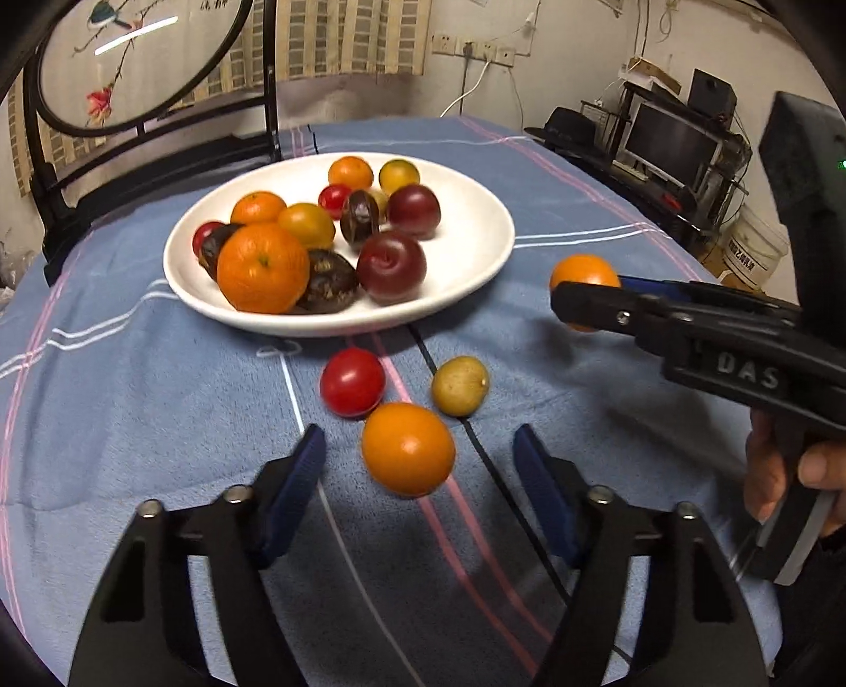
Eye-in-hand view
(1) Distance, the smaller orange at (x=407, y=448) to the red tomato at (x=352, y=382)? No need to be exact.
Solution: 4 cm.
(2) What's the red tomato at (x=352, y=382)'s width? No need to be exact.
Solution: 3 cm.
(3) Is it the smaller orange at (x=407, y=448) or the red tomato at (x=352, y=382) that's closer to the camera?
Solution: The smaller orange.
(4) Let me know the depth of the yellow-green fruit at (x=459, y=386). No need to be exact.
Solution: 14 cm.
